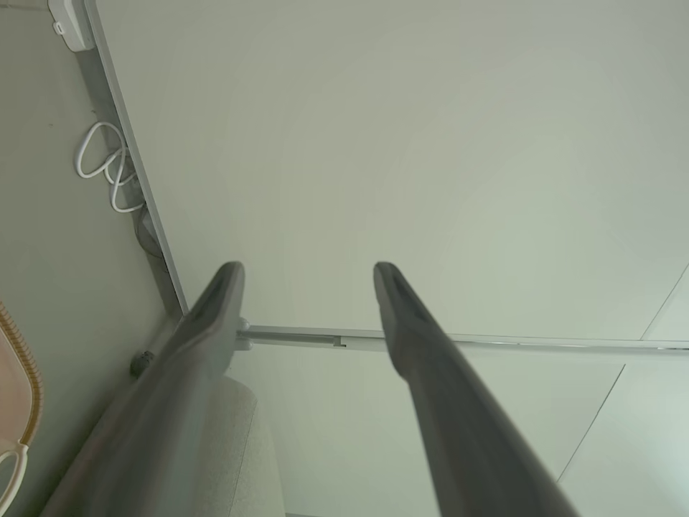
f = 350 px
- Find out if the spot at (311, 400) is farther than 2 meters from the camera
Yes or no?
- no
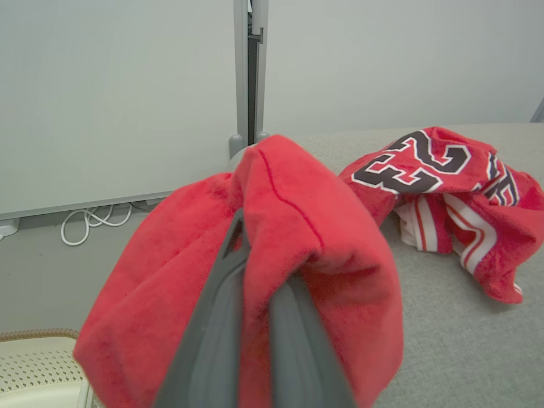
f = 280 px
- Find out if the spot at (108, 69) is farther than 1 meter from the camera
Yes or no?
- no
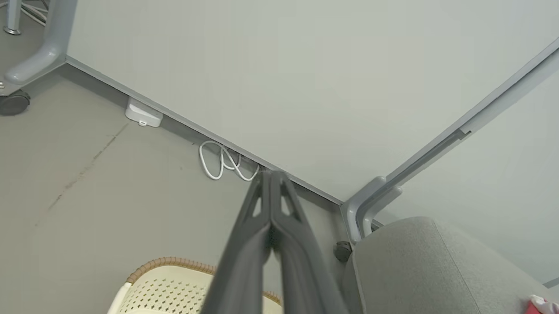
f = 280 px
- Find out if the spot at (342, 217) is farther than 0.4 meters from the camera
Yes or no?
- yes
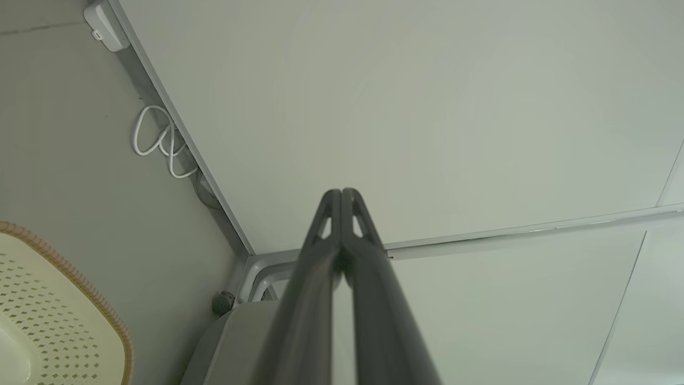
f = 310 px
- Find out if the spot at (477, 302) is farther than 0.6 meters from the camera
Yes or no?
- yes
